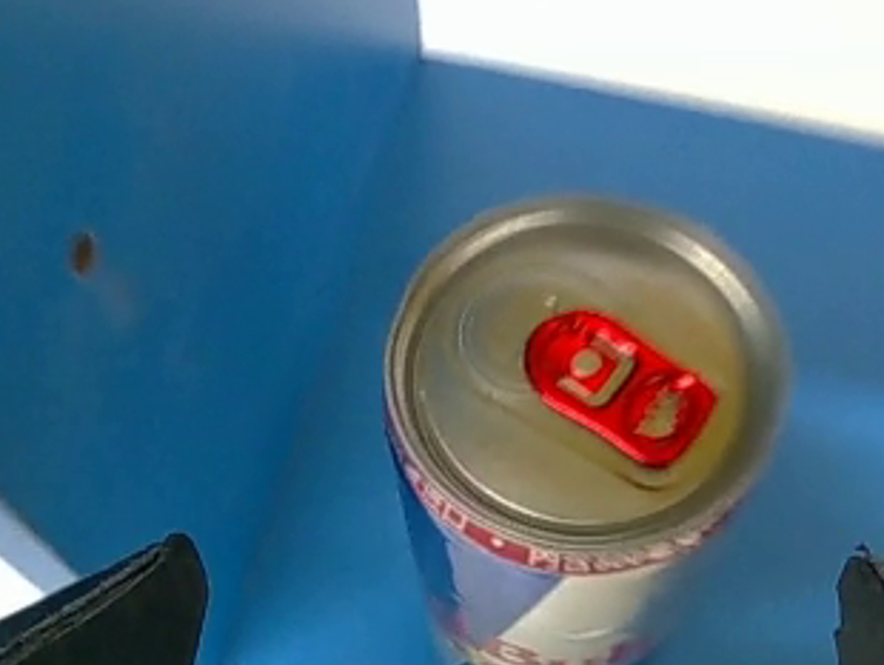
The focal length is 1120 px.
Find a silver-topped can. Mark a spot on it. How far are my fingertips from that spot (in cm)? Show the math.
Where the fingertips would meet: pixel (516, 577), depth ≈ 14.9 cm
Silver-topped can: pixel (586, 352), depth ≈ 14.2 cm
Forward = object depth - fingertip depth = 14.2 - 14.9 = -0.7 cm
Right of the fingertips ≈ 0.9 cm
Down from the fingertips ≈ -2.9 cm
Distance = sqrt(forward^2 + right^2 + down^2) = sqrt((-0.7)^2 + 0.9^2 + (-2.9)^2) = 3.1 cm
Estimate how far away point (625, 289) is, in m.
0.147
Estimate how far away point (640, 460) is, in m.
0.137
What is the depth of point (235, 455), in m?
0.232
